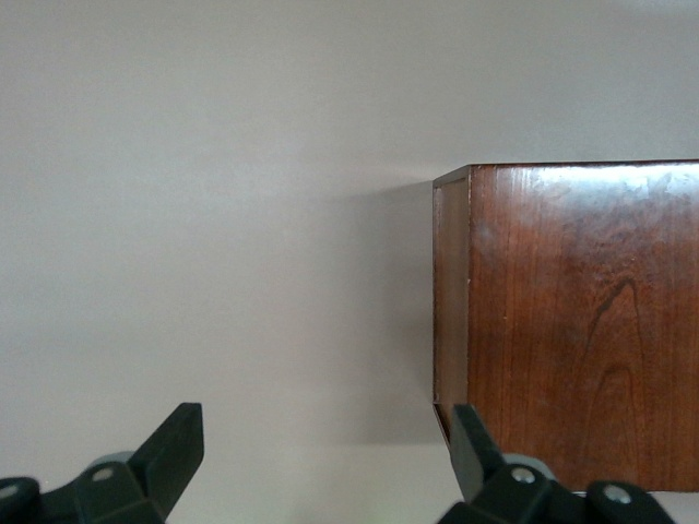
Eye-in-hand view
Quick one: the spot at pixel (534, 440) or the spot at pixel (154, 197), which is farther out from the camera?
The spot at pixel (154, 197)

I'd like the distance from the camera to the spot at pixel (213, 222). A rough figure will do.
63 cm

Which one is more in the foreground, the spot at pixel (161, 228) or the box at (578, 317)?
The box at (578, 317)

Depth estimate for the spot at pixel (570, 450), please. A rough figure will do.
44 cm

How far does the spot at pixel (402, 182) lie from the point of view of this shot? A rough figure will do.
62 cm

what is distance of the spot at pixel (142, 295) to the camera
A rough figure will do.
65 cm

